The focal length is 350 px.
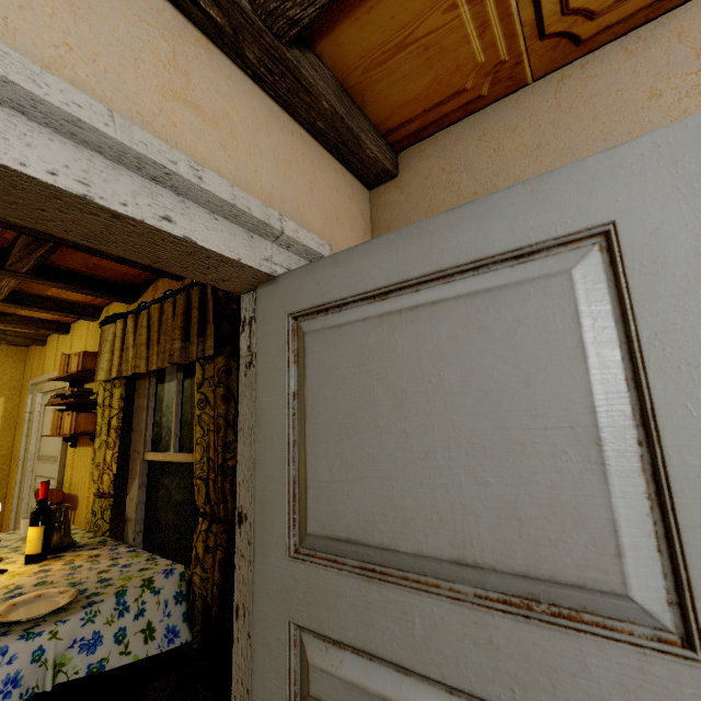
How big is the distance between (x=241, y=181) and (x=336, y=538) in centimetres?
107

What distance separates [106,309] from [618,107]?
166 inches

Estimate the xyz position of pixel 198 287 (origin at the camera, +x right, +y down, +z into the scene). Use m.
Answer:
(-0.97, -0.40, 2.23)

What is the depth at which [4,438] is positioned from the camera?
15.8 ft

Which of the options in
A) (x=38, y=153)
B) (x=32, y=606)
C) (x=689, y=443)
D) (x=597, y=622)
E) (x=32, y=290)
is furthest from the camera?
(x=32, y=290)

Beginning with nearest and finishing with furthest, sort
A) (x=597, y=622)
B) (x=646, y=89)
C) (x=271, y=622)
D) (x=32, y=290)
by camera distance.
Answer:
1. (x=597, y=622)
2. (x=271, y=622)
3. (x=646, y=89)
4. (x=32, y=290)

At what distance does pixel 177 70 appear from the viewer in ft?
3.16

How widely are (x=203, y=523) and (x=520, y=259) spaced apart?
6.77 ft

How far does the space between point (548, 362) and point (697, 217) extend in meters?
0.32

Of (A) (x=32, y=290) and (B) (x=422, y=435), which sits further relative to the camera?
(A) (x=32, y=290)

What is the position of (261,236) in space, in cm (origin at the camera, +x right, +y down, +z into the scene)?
(-28, -36, 111)

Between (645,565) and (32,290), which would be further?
(32,290)

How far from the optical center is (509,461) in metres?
0.67

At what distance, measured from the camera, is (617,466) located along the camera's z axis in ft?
1.92

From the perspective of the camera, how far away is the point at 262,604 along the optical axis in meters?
0.99

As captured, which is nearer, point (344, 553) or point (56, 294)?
point (344, 553)

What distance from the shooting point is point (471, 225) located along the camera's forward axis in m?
0.79

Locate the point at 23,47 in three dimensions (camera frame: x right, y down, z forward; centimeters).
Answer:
(-64, -59, 68)

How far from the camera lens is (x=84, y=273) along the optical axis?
2881 mm

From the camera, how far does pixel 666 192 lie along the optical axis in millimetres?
594

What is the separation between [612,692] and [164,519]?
109 inches

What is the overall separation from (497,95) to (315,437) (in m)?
1.53

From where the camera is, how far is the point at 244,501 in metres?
1.14
